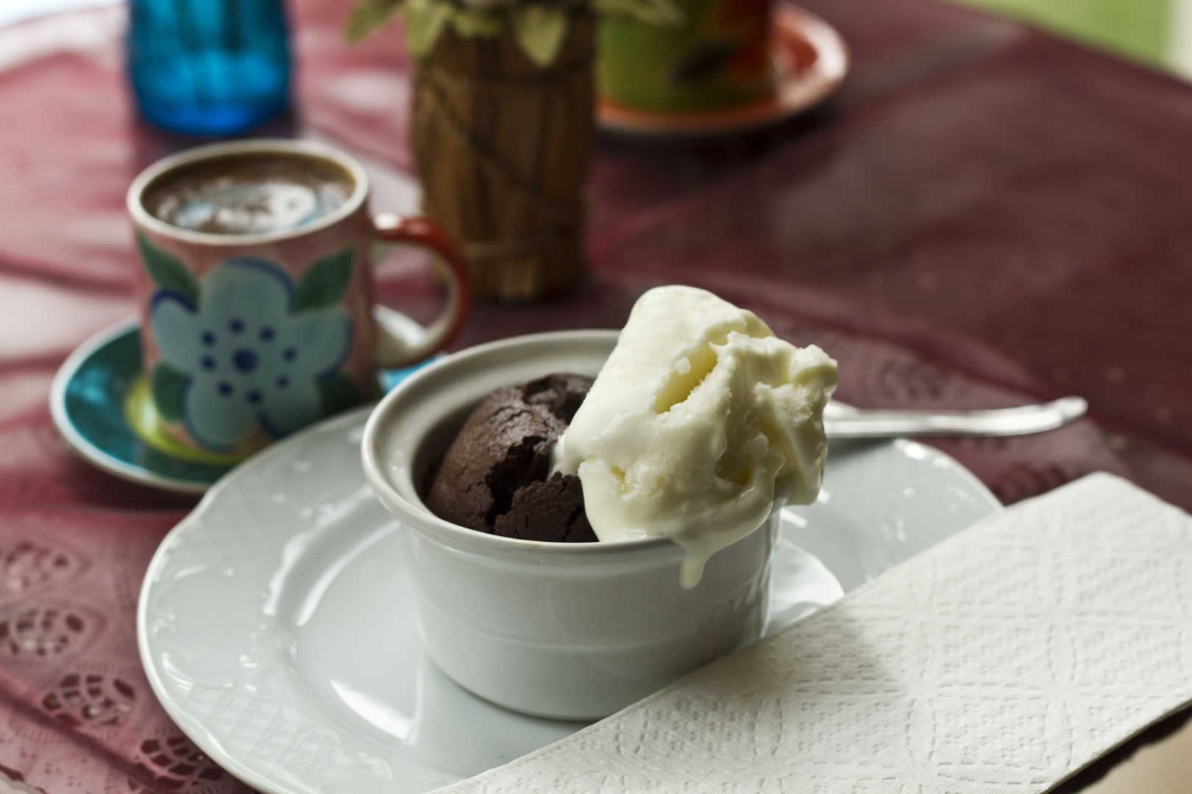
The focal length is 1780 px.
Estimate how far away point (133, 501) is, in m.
0.46
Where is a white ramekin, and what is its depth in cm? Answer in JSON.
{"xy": [549, 588], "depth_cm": 37.8}
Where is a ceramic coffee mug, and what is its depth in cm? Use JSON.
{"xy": [267, 295], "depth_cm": 45.9}
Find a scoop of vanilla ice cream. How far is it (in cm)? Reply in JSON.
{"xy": [697, 425], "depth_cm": 37.6}
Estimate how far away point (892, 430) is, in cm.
46.0
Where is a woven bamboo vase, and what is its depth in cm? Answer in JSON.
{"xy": [508, 157], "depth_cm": 52.7}
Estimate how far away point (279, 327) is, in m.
0.46
